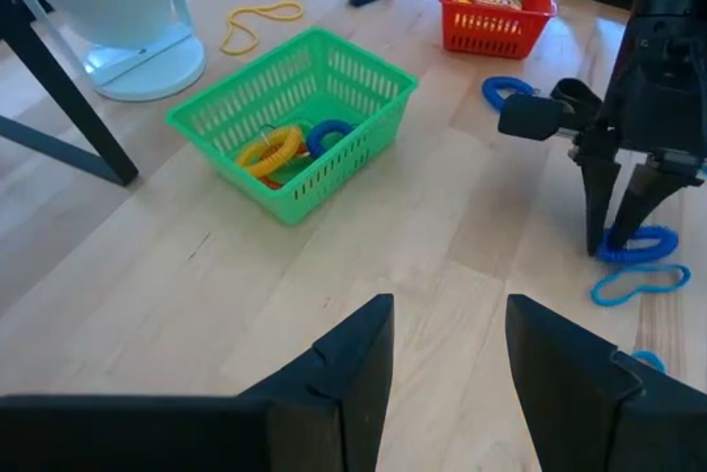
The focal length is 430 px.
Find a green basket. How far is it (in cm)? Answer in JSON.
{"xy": [317, 80], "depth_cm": 37.9}
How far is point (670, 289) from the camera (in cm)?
30.7
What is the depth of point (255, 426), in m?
0.035
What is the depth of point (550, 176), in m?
0.361
